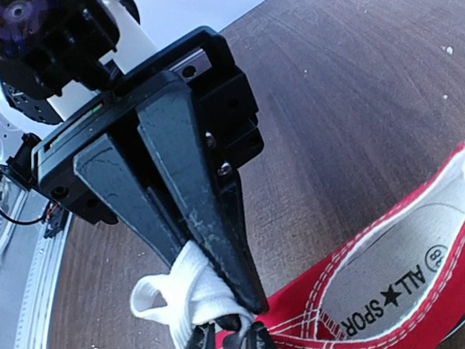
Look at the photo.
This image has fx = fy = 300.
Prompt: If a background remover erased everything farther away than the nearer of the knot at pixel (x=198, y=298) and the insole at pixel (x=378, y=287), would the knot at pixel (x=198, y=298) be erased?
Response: No

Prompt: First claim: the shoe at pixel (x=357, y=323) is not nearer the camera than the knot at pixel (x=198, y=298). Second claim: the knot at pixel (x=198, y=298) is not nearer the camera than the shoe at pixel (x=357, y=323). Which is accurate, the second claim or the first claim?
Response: The first claim

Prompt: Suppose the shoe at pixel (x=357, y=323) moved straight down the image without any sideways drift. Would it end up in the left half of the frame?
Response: No

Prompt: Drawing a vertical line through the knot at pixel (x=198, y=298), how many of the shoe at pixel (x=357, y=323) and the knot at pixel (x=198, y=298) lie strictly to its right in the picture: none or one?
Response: One

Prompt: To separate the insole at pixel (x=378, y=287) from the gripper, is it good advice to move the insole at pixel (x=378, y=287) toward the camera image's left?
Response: No

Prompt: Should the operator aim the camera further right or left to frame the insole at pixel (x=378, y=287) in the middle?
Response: Right

